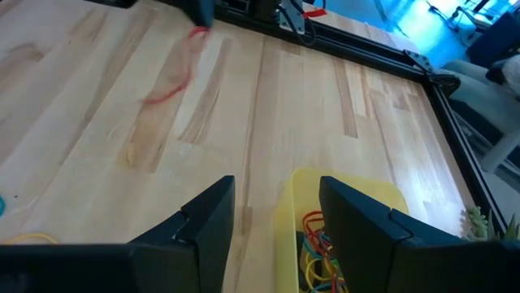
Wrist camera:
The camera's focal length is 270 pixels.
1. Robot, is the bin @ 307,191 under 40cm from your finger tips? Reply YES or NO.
YES
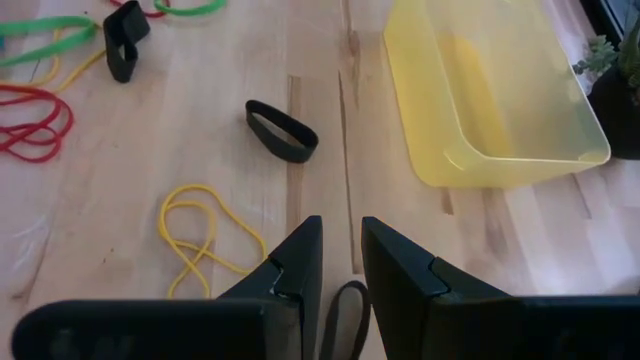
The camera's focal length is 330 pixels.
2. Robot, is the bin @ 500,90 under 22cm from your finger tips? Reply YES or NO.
NO
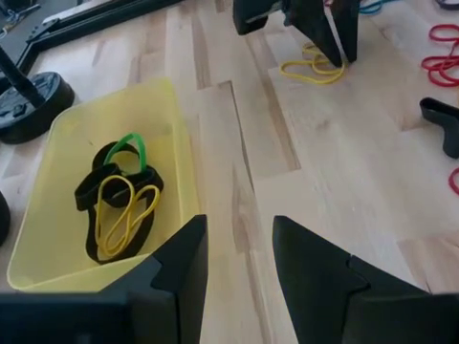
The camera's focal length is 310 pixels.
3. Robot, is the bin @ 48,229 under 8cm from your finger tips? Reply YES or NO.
NO
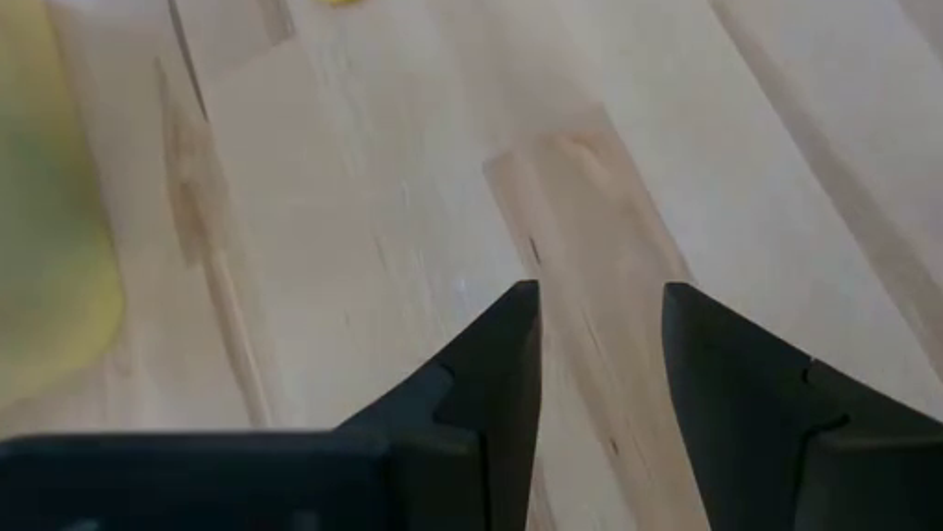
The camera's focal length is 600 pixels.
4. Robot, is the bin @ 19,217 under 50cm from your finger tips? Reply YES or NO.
YES
